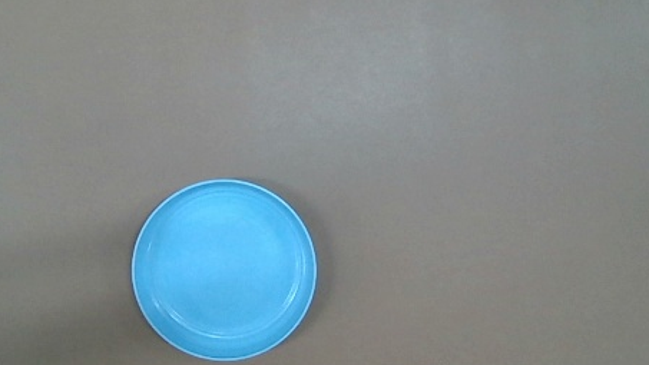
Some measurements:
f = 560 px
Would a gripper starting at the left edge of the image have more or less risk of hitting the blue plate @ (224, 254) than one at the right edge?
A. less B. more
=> B
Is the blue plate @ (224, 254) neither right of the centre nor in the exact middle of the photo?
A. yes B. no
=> A
